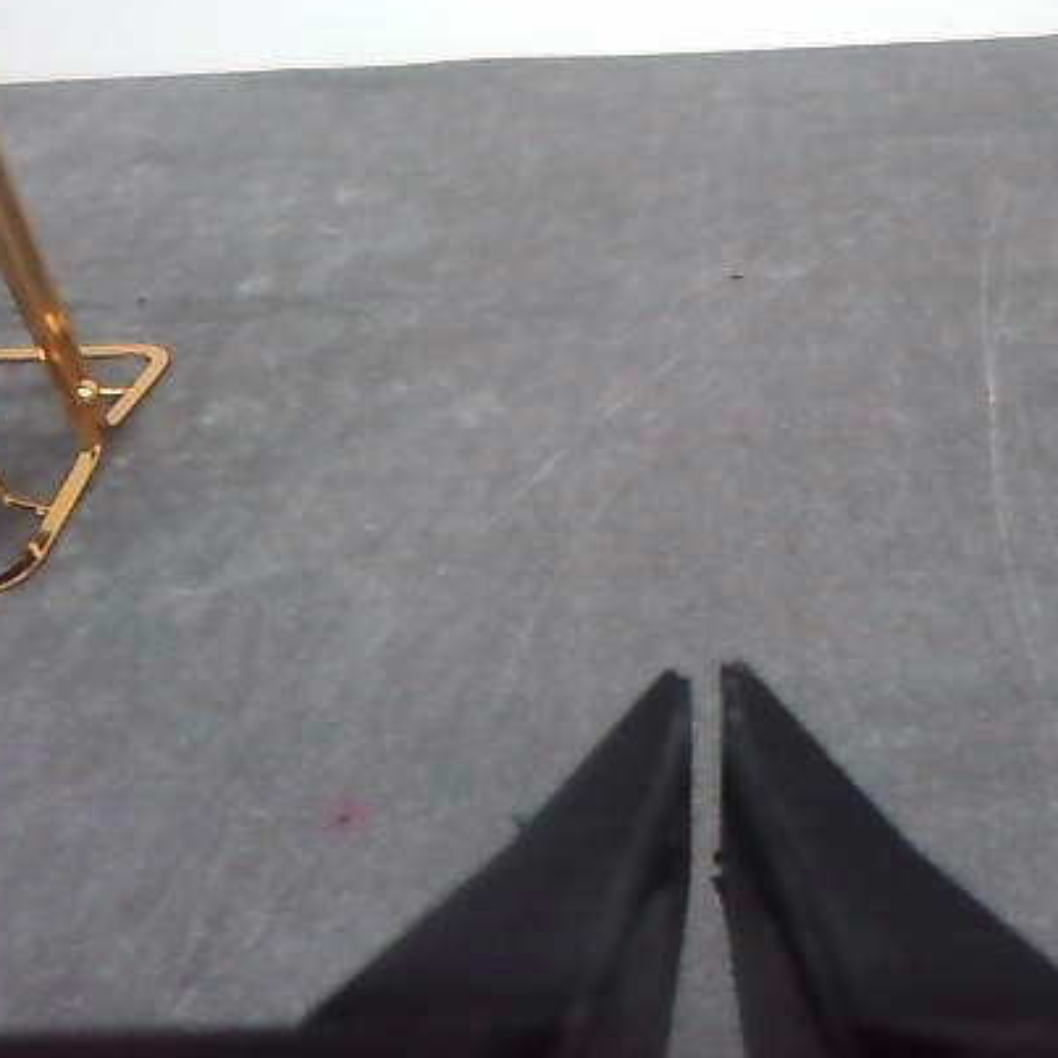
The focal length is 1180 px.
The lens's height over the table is 21 centimeters.
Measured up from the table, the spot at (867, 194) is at 0 centimeters.
